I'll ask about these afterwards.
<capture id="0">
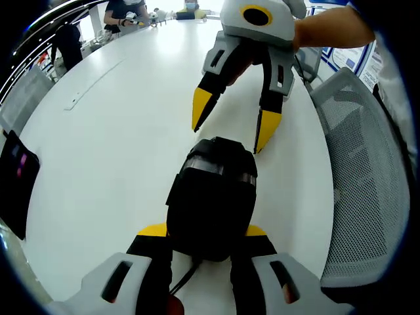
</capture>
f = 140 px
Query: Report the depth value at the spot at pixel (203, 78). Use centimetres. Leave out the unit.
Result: 14.4
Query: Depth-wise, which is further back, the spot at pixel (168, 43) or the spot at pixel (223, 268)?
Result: spot at pixel (168, 43)
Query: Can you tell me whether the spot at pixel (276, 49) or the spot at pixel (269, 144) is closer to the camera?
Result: spot at pixel (276, 49)
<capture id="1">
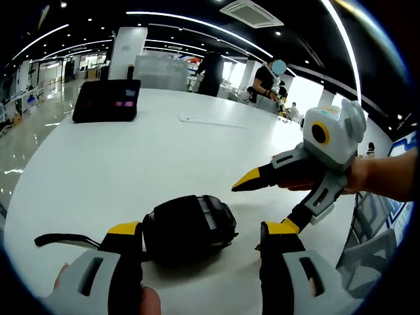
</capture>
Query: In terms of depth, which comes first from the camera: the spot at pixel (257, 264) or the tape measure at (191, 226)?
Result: tape measure at (191, 226)
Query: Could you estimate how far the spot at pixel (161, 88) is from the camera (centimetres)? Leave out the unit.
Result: 97.8
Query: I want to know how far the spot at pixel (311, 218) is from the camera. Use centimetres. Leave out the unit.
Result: 11.1
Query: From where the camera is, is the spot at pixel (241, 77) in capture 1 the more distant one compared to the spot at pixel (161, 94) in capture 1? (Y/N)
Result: Y
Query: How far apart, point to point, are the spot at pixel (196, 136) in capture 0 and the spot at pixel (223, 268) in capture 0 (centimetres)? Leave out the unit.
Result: 16.3
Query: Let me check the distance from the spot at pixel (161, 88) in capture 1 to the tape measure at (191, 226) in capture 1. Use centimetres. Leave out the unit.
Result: 113.9
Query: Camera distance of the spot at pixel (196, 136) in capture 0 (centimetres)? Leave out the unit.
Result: 18.3
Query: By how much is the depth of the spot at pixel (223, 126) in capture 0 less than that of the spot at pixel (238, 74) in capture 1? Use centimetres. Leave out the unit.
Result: 536.6
